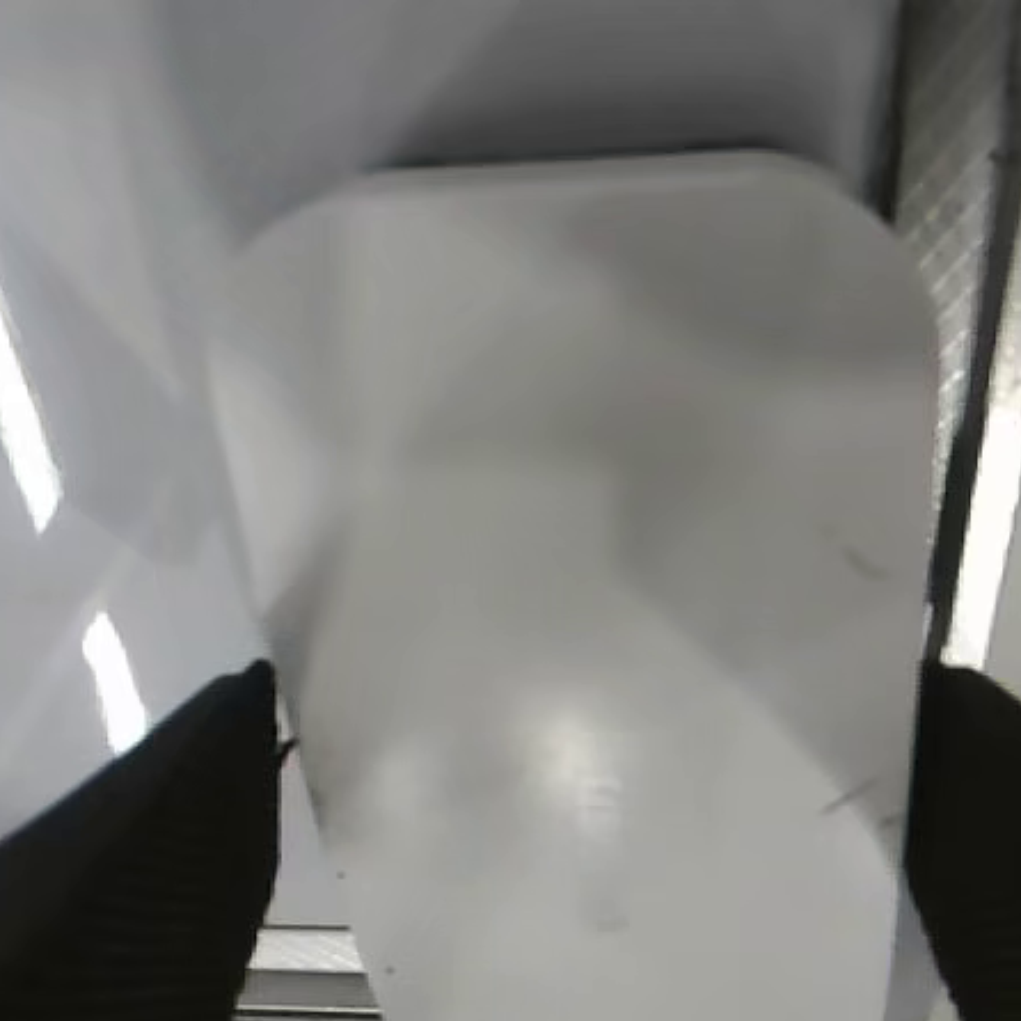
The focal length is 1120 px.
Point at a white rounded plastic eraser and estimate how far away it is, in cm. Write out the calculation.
Position in the image: (594, 575)
Edges: (266, 626), (921, 626)
Apparent span = 921 − 266 = 655 px
Physical span ≈ 6.5 cm
Distance from the camera = focal length × physical span / apparent span = 1120 × 6.5 / 655 = 11.1 cm
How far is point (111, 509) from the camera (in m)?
0.149
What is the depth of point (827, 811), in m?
0.120
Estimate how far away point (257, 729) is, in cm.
11.1
